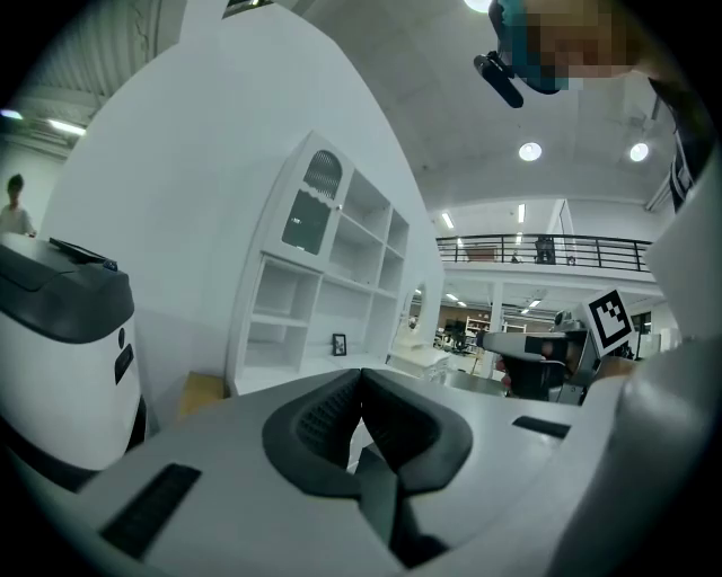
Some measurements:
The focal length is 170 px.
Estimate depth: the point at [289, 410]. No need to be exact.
roughly 6 cm
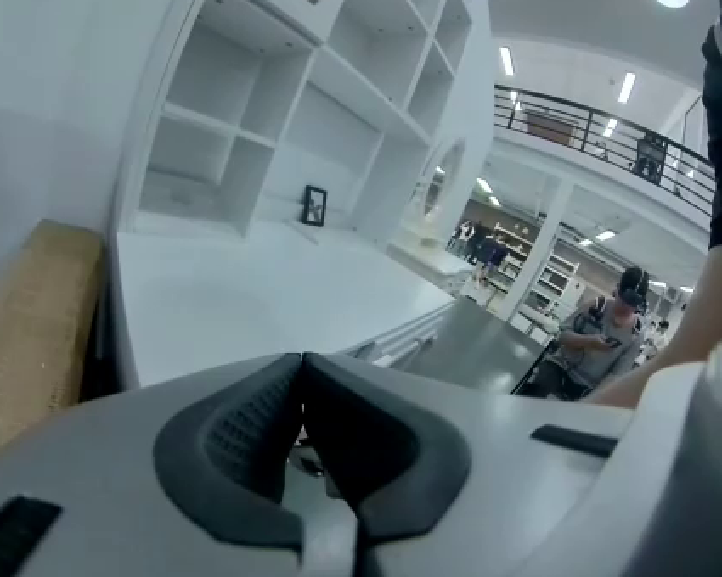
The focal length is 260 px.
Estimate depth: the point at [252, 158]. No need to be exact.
roughly 55 cm
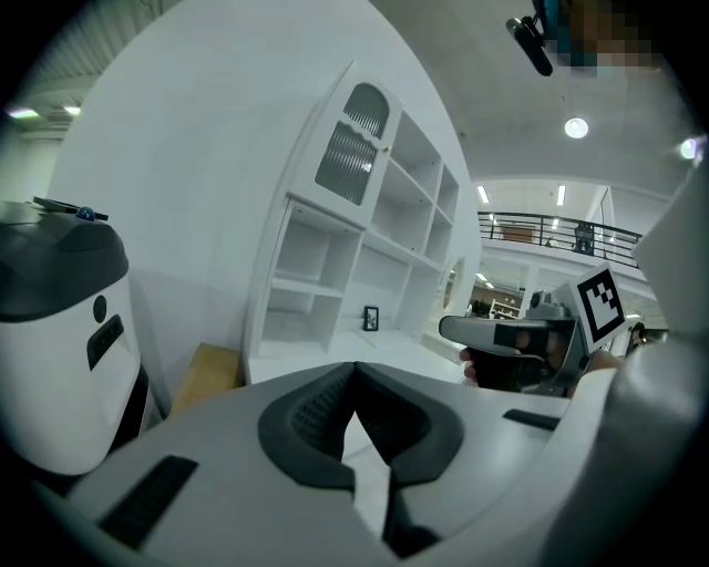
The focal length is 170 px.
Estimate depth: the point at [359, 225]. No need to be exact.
roughly 57 cm
